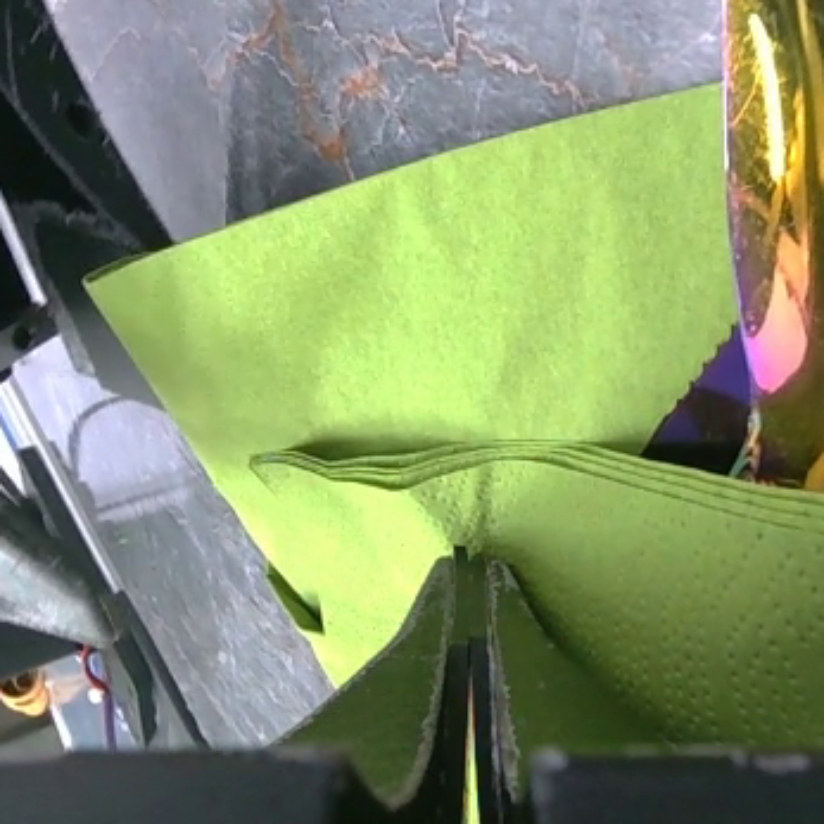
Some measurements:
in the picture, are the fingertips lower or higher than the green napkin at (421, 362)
lower

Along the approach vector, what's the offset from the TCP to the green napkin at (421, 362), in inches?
approx. 0.9 inches

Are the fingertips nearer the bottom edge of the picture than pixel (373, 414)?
yes

